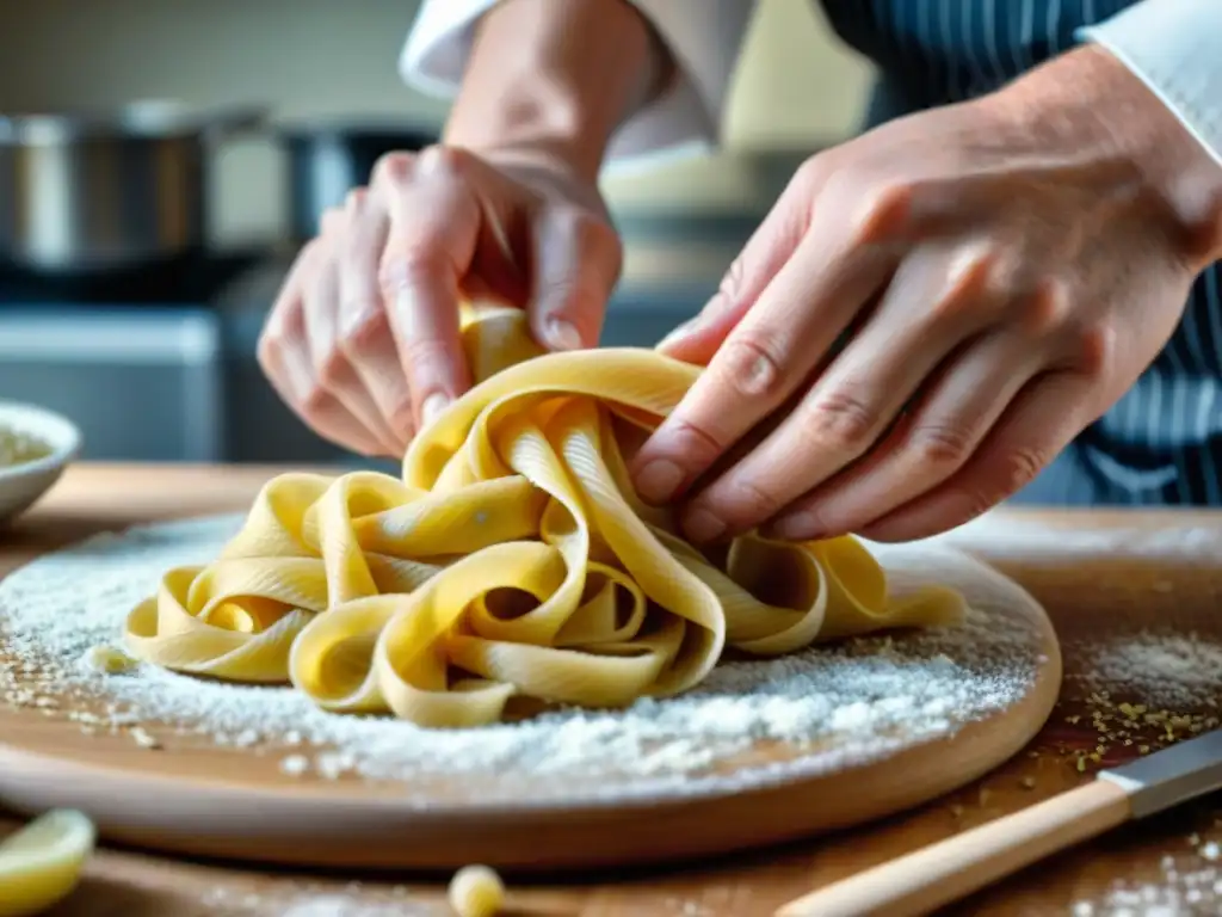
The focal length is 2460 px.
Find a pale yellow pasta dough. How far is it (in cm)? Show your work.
Pixel: (505, 559)
Opposite edges: (133, 614), (957, 596)
Span in pixels = √((957 - 133)² + (614 - 596)²) = 824 px
True span ≈ 24.0 cm
Depth = focal length · true span / span in pixels = 2460 · 24.0 / 824 = 71.7 cm
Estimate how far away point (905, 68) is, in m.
1.006
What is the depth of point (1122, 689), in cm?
72.0
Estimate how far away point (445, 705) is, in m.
0.650
